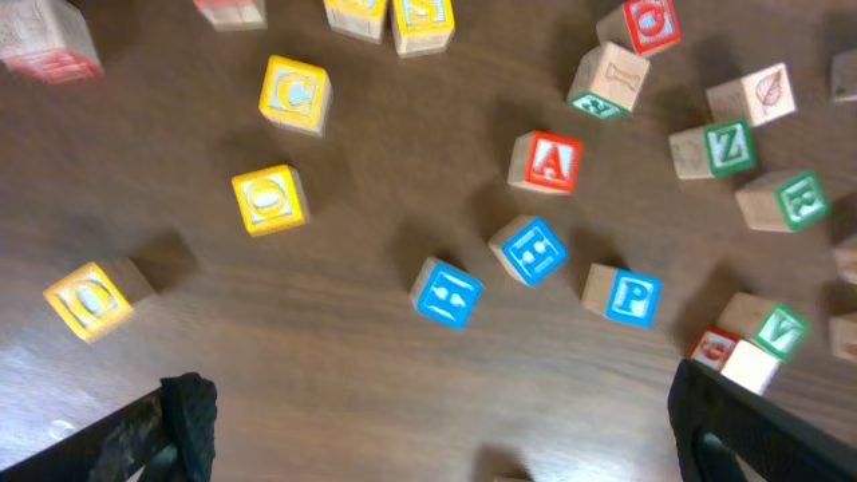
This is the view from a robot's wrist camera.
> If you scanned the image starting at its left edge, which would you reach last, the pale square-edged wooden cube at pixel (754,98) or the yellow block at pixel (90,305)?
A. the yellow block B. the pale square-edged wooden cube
B. the pale square-edged wooden cube
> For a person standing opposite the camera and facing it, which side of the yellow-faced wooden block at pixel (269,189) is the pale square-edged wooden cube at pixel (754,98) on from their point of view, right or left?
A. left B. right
A. left
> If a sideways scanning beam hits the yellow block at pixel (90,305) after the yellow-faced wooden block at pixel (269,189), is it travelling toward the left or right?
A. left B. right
A. left
